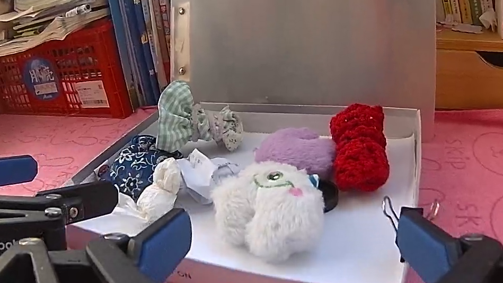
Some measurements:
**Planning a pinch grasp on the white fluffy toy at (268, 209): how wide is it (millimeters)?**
79

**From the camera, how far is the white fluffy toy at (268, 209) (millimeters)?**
262

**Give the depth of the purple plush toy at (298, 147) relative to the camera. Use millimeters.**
335

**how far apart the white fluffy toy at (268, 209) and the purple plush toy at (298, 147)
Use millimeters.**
84

